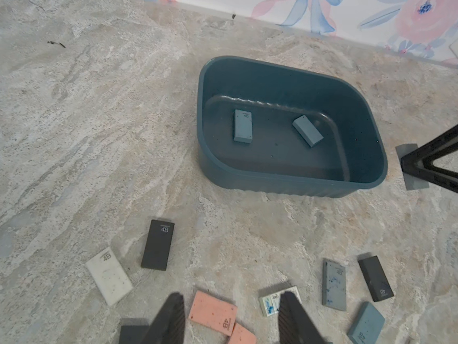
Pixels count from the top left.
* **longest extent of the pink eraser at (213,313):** 4.3 cm
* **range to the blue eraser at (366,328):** 29.4 cm
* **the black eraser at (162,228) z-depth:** 28.5 cm
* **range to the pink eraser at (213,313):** 26.1 cm
